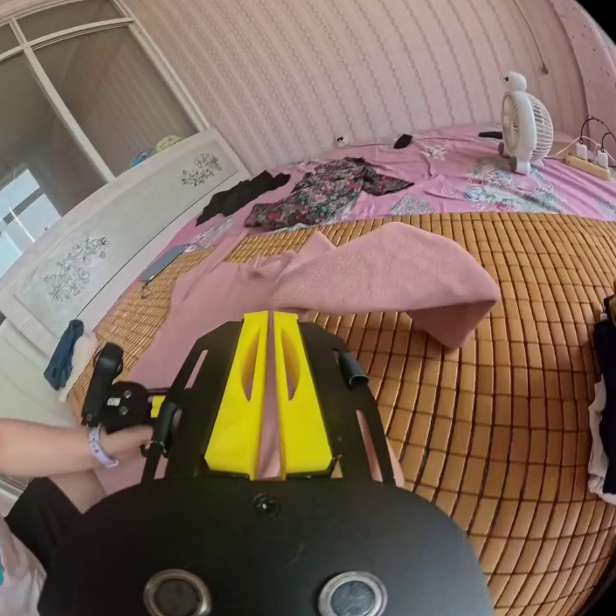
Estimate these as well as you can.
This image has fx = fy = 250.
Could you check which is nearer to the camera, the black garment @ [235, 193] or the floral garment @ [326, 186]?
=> That's the floral garment.
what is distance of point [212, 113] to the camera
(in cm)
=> I'd estimate 152.3 cm.
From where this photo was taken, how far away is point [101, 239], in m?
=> Roughly 1.006 m.
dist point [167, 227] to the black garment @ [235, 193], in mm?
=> I'd say 480 mm.
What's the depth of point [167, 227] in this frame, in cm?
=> Its depth is about 132.6 cm.
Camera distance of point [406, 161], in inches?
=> The camera is 36.2 in from point [406, 161].
